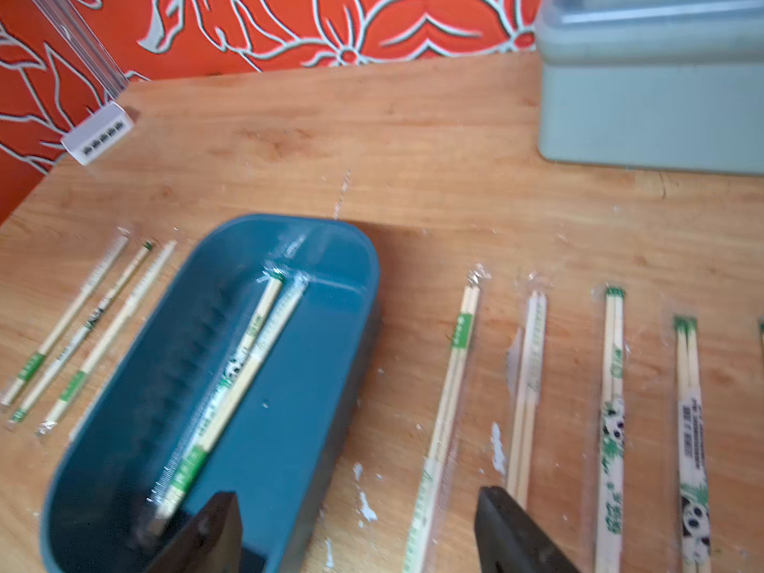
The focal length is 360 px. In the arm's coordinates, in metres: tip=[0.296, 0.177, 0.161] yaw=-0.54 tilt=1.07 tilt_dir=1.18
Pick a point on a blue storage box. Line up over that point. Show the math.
Blue storage box: at (274, 456)
Where the gripper would land: (423, 536)
Error right in the picture ≈ -0.103 m
Error up in the picture ≈ 0.045 m
Picture right, in the arm's axes = (cos(yaw), sin(yaw)) = (cos(-0.54), sin(-0.54)) = (0.858, -0.514)
Picture up, in the arm's axes = (-sin(yaw), cos(yaw)) = (0.514, 0.858)
Move = error right * picture right + error up * picture up = -0.103 * (0.858, -0.514) + 0.045 * (0.514, 0.858) = (-0.065, 0.092) m
Goal = tip + move = (0.296, 0.177) + (-0.065, 0.092) = (0.231, 0.269) m
Distance to move = sqrt((-0.065)^2 + 0.092^2) = 0.113 m
Already lined up (within 0.02 m)? 0.113 >= 0.02, so no
